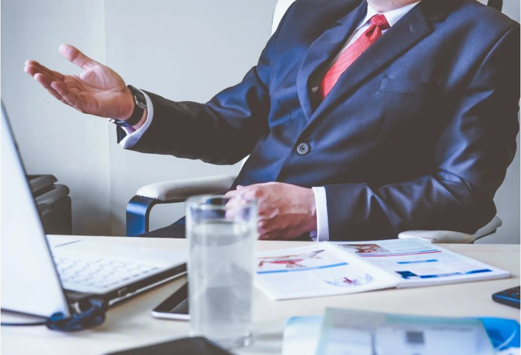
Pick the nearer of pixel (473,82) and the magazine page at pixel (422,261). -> It's the magazine page at pixel (422,261).
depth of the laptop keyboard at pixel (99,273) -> Its depth is about 1.054 m.
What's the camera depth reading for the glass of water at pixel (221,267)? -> Looks like 0.890 m.
